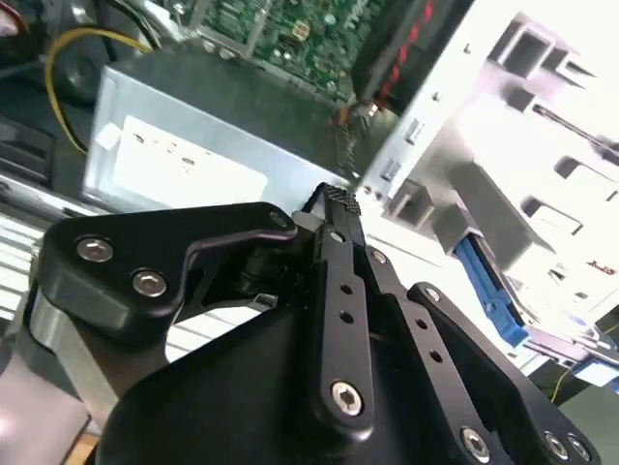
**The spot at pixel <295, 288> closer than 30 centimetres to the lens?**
Yes

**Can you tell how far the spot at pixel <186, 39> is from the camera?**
28.7 centimetres

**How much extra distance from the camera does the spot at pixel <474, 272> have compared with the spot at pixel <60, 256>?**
26.4 centimetres

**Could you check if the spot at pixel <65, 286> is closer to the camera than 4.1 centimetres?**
No

